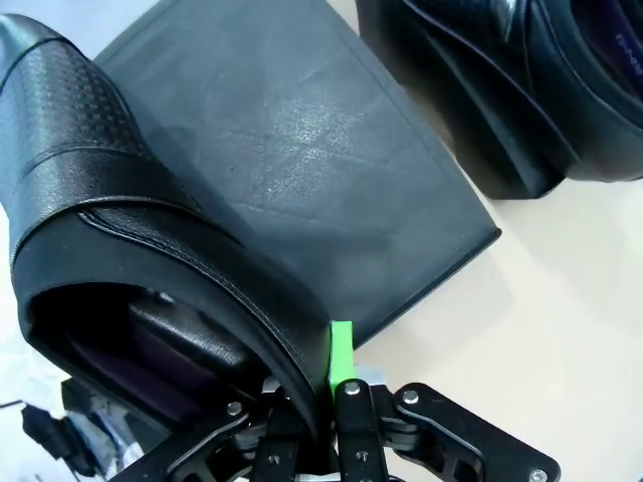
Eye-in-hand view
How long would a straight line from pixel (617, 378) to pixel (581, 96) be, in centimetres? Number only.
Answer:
26.9
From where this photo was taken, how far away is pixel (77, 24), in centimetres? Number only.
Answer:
35.1
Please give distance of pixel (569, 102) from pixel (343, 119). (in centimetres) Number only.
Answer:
12.3
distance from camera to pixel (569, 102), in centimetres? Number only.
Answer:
13.8
